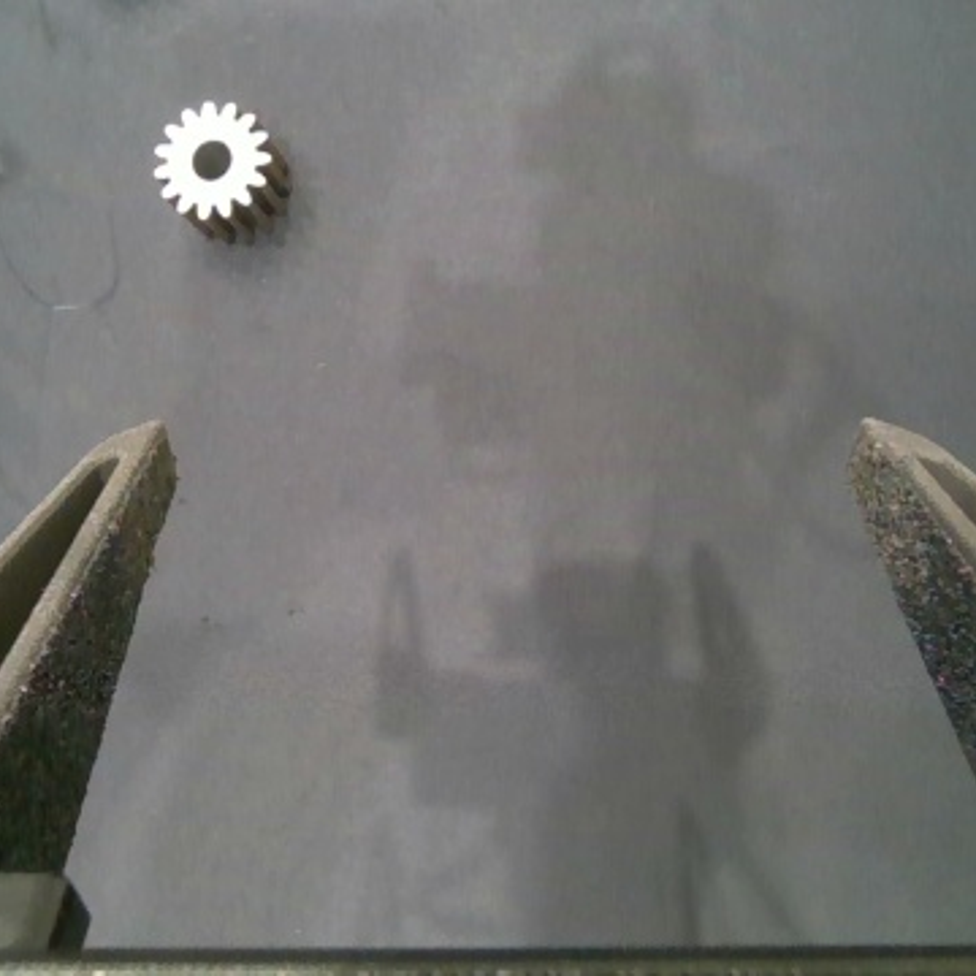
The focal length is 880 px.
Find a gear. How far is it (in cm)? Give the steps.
Location: (220, 172)
Edge pixels: (178, 125), (271, 219)
Size in pixels = √((271 - 178)² + (219 - 125)²) = 132 px
Physical size ≈ 4.4 cm
Depth = focal length · physical size / size in pixels = 880 · 4.4 / 132 = 29.3 cm
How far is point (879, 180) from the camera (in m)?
0.298
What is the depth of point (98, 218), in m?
0.335
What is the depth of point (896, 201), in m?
0.297
